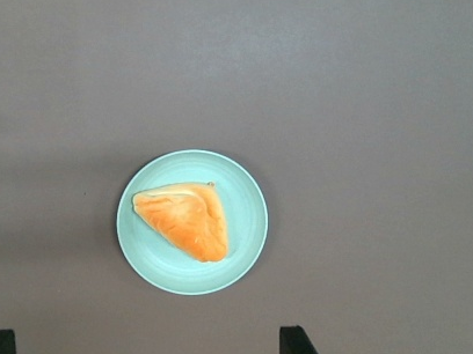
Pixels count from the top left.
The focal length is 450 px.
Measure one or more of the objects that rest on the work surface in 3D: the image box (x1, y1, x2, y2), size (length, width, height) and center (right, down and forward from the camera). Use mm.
- light blue plate: [117, 150, 268, 295], [199, 196, 18], [-59, 63, 605] mm

